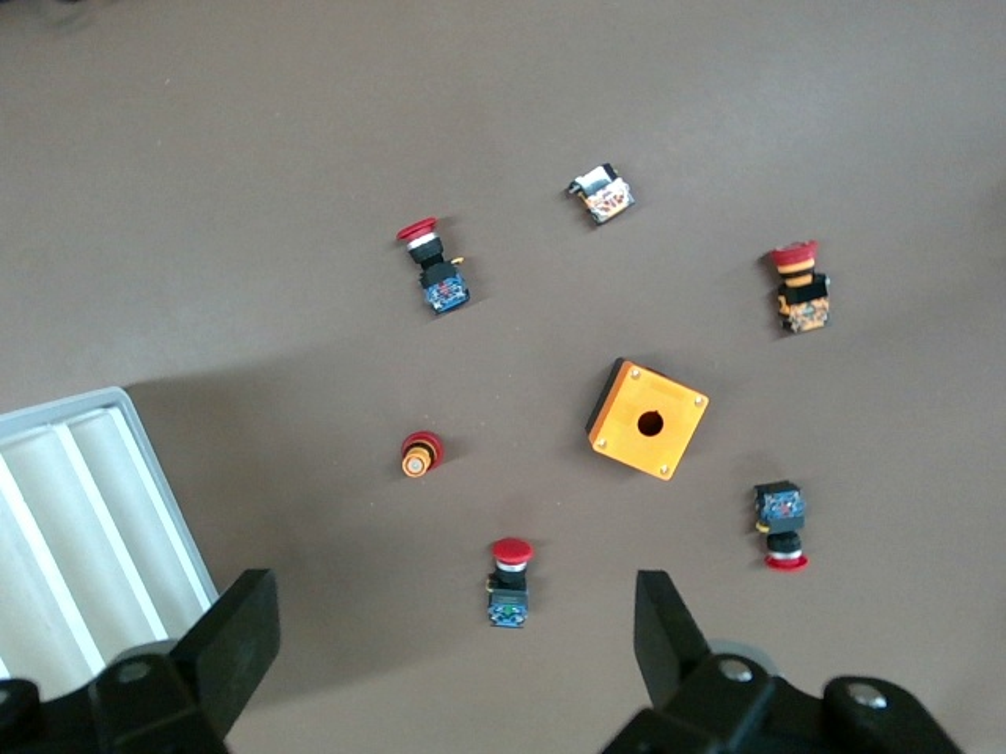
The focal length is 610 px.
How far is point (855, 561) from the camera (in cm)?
58.3
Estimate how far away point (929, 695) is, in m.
0.605
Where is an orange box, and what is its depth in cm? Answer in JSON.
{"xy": [645, 420], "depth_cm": 50.7}
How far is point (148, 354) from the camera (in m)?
0.555
